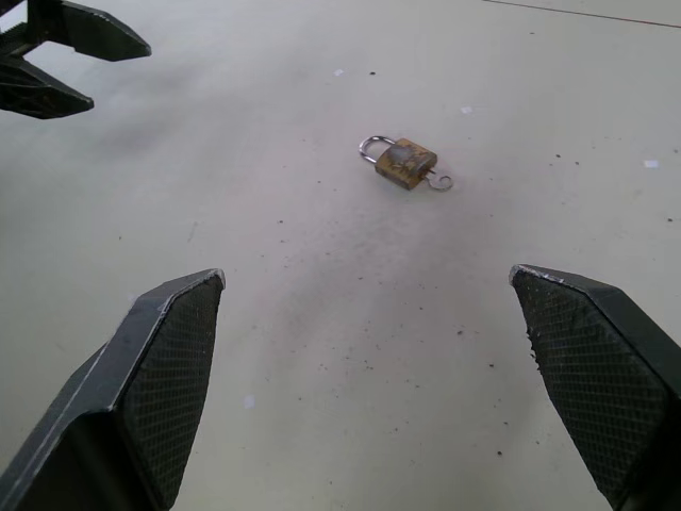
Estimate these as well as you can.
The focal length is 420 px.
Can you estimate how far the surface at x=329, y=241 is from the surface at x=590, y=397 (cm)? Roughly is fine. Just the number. 15
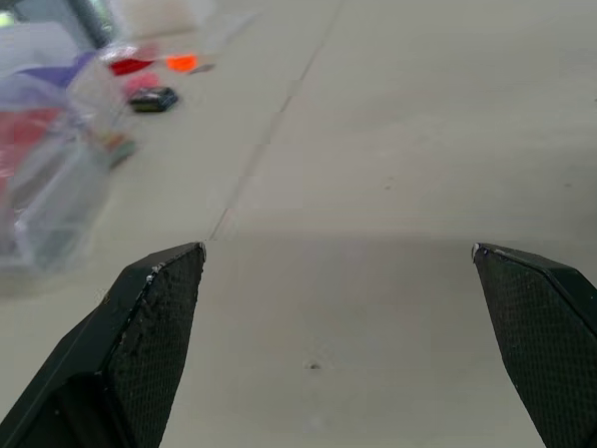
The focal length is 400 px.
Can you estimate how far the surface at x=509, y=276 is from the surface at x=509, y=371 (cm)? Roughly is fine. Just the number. 2
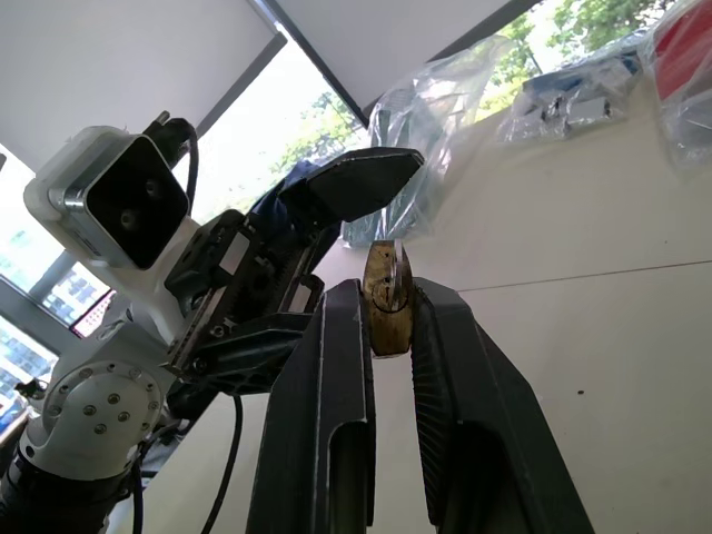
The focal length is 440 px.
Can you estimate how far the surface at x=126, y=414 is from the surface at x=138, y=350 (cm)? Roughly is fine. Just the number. 3
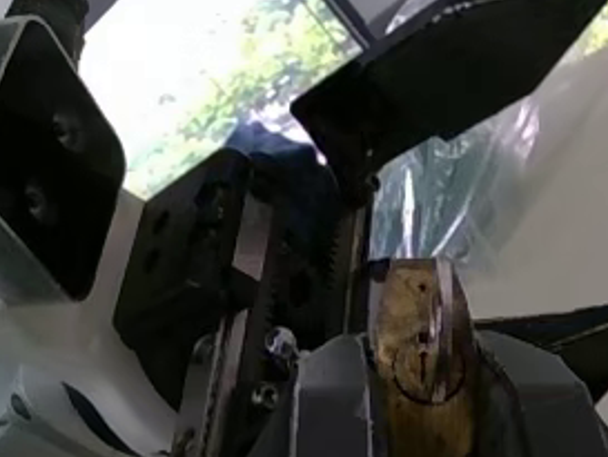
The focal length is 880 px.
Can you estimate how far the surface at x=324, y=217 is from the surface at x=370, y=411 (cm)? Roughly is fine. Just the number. 11
